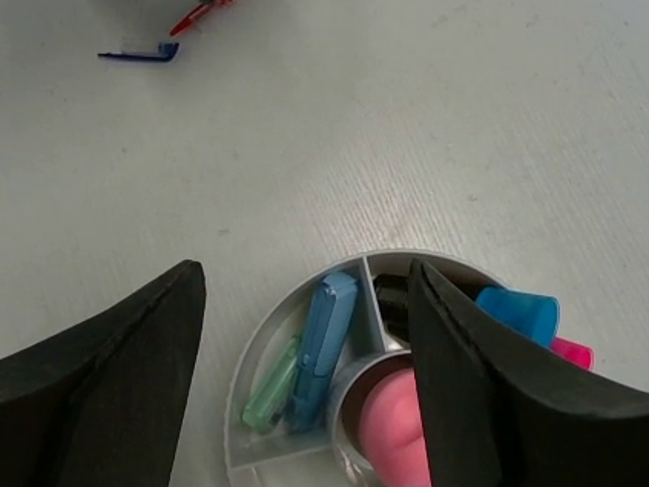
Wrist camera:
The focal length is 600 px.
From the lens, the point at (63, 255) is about 35.4 cm away.
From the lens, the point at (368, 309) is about 27.8 cm away.
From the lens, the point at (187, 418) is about 34.0 cm away.
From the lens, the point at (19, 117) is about 36.9 cm away.
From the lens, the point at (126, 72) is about 37.6 cm away.
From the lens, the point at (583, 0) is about 39.3 cm away.
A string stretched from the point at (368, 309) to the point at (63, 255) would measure 19.1 cm.
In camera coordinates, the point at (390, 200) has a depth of 36.5 cm.
